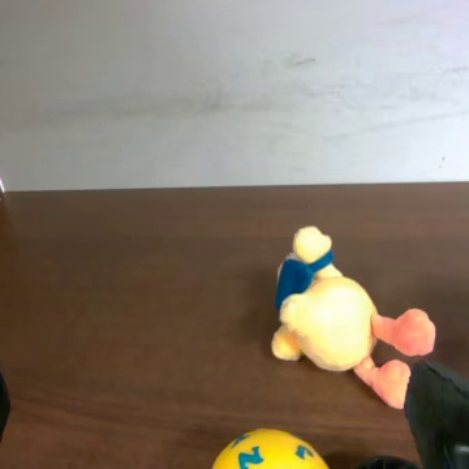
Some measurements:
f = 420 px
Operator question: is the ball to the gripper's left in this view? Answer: no
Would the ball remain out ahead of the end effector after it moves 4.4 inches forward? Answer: no
